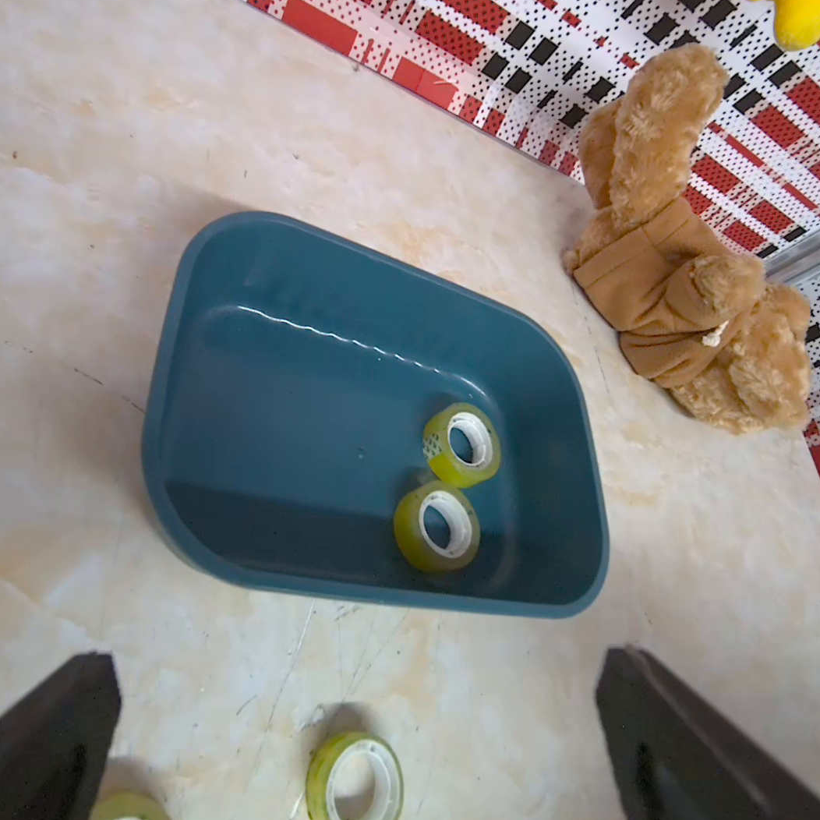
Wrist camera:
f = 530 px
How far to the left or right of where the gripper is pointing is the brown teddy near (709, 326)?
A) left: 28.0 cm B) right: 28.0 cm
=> B
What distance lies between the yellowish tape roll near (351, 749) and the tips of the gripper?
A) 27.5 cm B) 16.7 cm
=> B
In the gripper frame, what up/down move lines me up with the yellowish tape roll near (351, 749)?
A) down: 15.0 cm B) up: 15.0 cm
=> A
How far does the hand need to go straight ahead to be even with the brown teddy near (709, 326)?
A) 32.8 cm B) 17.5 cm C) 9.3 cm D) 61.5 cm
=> A
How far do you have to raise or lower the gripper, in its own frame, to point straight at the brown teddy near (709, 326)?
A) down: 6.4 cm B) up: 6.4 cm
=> A
